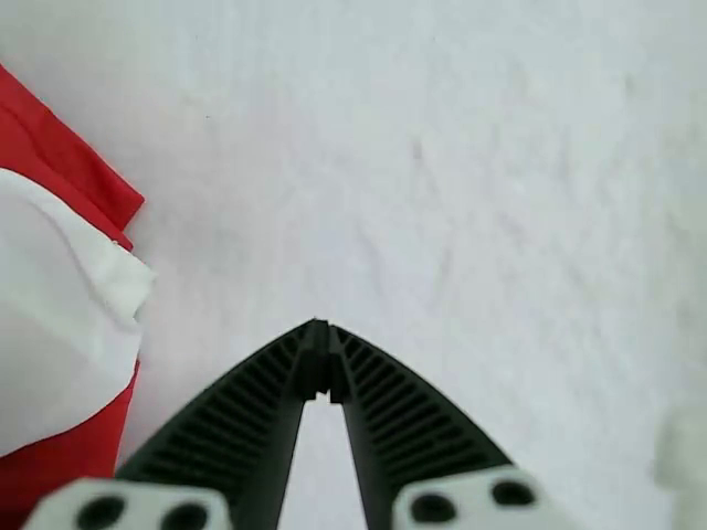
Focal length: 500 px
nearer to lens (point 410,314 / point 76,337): Point 76,337
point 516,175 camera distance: 0.183 m
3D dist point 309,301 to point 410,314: 0.038 m
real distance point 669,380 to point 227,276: 0.168 m
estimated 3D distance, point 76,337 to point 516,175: 0.160 m
